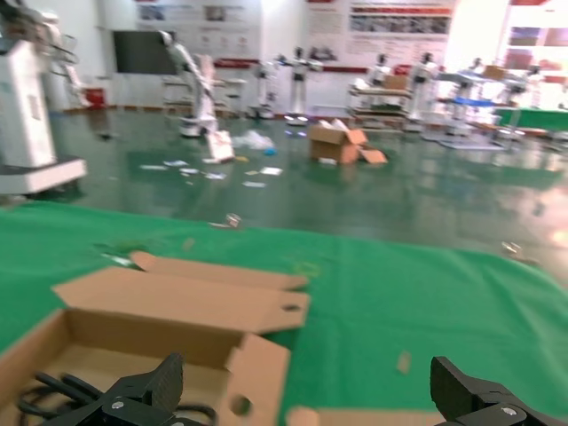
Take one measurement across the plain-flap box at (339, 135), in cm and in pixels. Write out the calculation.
Physical size ~ 72.4 cm
Edges: (308, 132), (366, 139)
Size in pixels = sqrt((366 - 308)**2 + (139 - 132)**2) = 58 px
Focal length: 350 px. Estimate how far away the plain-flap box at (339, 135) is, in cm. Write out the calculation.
Depth = focal length * physical size / size in pixels = 350 * 72.4 / 58 = 436.9 cm
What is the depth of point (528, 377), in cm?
40.3
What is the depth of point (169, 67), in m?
5.655
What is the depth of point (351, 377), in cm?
39.7
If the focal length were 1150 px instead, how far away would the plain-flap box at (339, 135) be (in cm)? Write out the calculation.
Depth = focal length * physical size / size in pixels = 1150 * 72.4 / 58 = 1435.5 cm
